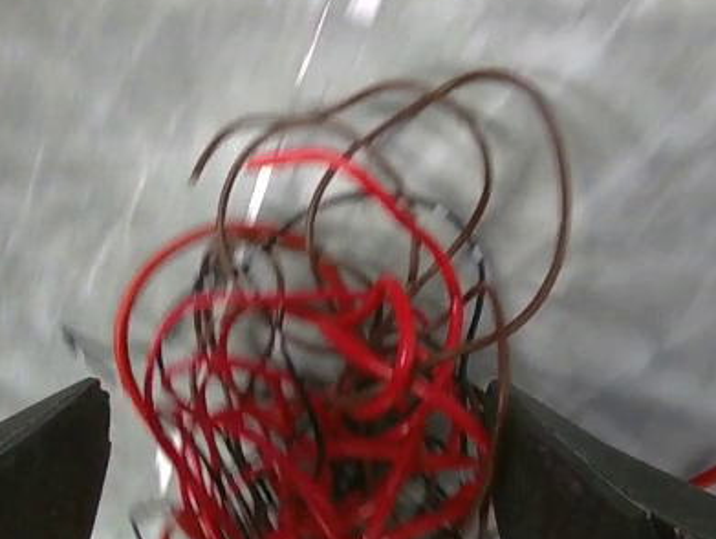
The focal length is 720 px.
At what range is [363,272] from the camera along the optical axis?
0.177 metres

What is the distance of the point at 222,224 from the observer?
185mm

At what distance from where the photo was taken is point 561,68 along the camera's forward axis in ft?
0.496

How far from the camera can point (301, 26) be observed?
0.166m

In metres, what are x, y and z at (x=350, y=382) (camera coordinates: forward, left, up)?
(0.177, 0.002, -0.028)

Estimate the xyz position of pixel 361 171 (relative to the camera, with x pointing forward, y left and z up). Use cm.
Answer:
(16.9, -0.1, 2.3)

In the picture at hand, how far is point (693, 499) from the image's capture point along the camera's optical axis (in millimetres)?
87

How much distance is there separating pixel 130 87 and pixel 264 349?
0.076m

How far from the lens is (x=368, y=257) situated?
17.5cm

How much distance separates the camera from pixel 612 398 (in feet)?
0.542

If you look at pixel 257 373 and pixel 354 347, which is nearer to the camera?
pixel 354 347

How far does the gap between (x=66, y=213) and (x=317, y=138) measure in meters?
0.080

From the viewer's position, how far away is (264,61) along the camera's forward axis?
0.561 feet

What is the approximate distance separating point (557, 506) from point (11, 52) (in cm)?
17.9

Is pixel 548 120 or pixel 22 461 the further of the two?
pixel 548 120

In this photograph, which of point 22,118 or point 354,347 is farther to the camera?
point 22,118

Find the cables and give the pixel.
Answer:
[326,420]
